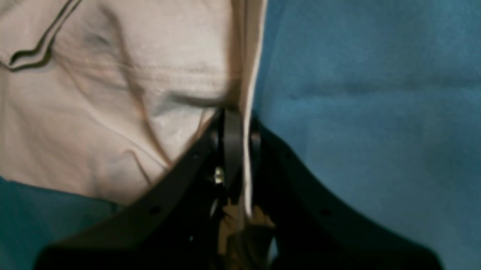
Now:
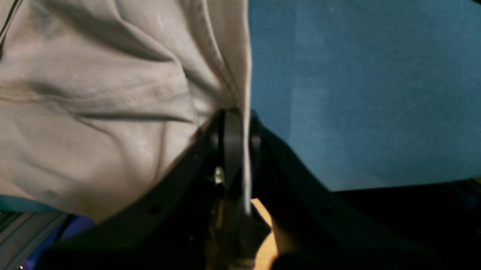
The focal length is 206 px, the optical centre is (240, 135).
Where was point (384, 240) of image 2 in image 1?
on the gripper
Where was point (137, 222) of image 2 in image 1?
on the gripper
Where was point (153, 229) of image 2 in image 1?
on the gripper
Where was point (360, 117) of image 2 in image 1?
out of view
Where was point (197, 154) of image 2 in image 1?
on the gripper
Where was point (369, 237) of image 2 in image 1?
on the gripper
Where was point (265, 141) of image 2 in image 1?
on the gripper
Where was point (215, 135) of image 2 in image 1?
on the gripper
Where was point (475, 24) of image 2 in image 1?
out of view
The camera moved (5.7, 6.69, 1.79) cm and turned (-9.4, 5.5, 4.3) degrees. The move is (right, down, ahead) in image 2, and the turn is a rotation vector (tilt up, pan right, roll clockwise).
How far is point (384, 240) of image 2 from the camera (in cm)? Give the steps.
Same point in image 1: it moves with the camera, so can't triangulate
Depth: about 4.9 cm
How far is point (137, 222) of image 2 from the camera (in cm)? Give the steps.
Same point in image 1: it moves with the camera, so can't triangulate
Depth: about 5.4 cm
